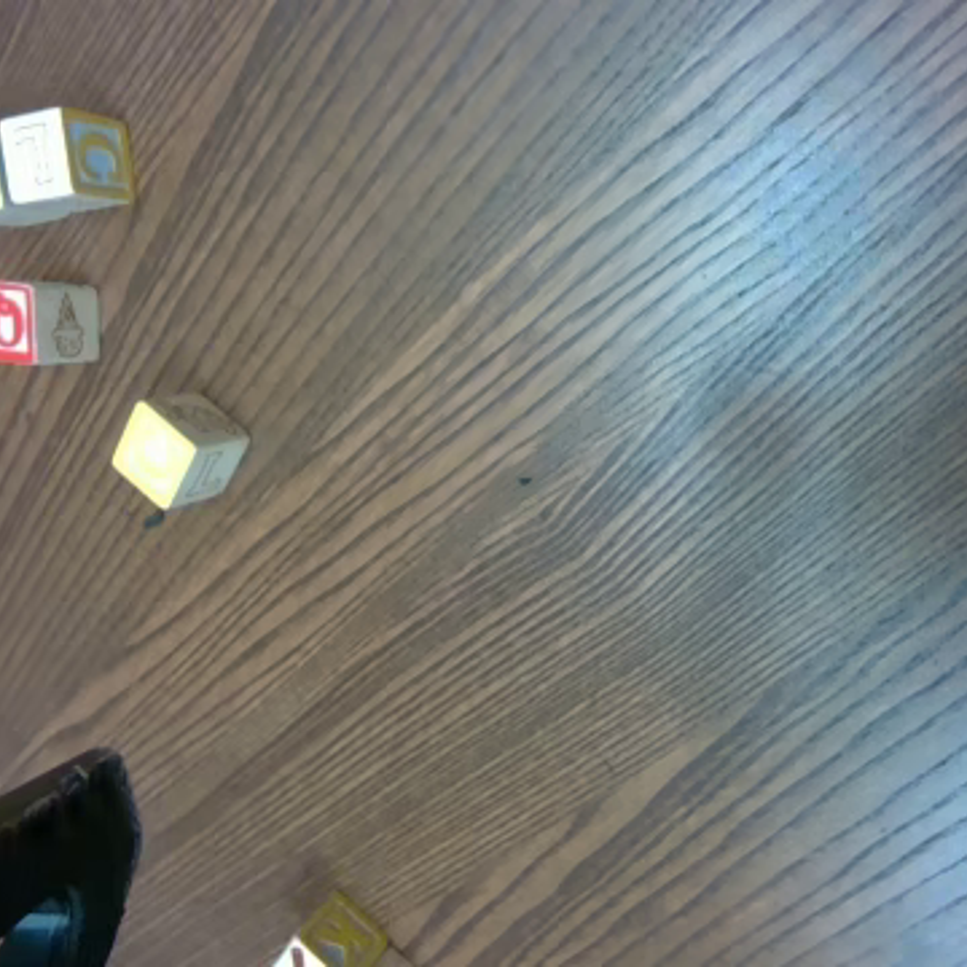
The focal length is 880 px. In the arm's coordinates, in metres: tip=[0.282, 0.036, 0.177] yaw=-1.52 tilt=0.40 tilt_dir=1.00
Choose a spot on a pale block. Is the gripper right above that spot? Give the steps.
Pale block: at (65, 146)
Going straight down, the gripper lands at: (751, 479)
Offset right in the picture ≈ -0.239 m
Offset up in the picture ≈ 0.106 m
Picture right, in the arm's axes = (cos(yaw), sin(yaw)) = (cos(-1.52), sin(-1.52)) = (0.051, -0.999)
Picture up, in the arm's axes = (-sin(yaw), cos(yaw)) = (0.999, 0.051)
Move = offset right * picture right + offset up * picture up = -0.239 * (0.051, -0.999) + 0.106 * (0.999, 0.051) = (0.094, 0.244) m
Target = tip + move = (0.282, 0.036) + (0.094, 0.244) = (0.376, 0.280) m
Length of the move = sqrt(0.094^2 + 0.244^2) = 0.261 m
Lined up (within 0.02 m)? 0.261 >= 0.02, so no
